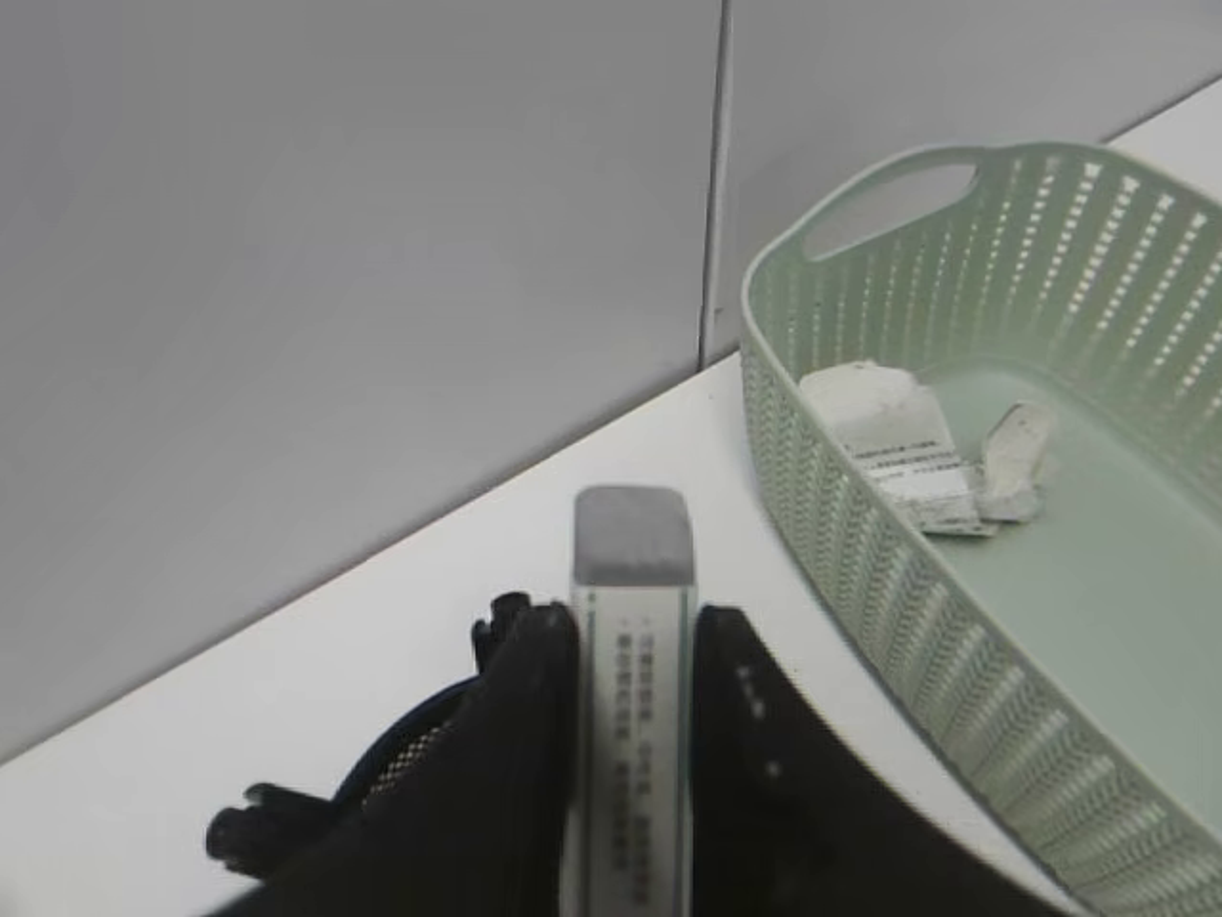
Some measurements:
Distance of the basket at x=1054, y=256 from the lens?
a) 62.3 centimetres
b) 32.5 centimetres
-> b
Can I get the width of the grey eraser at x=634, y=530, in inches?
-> 0.6 inches.
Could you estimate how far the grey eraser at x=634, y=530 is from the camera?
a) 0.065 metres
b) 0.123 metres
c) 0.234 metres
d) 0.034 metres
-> b
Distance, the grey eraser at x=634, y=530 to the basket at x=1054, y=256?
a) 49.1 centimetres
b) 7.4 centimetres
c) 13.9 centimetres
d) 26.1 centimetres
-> d
